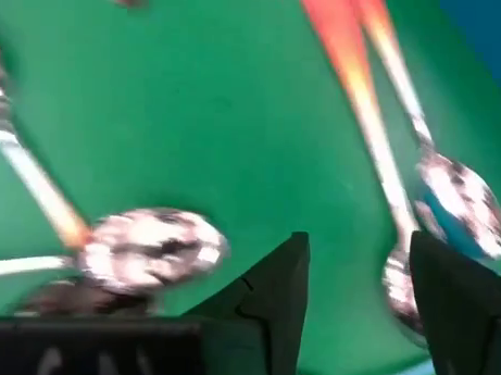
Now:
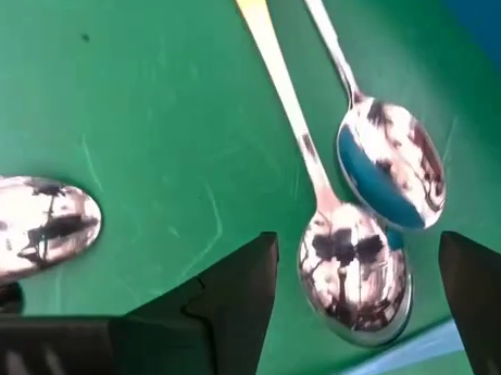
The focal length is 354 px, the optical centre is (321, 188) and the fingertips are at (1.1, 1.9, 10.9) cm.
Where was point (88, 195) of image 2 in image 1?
[210, 224]
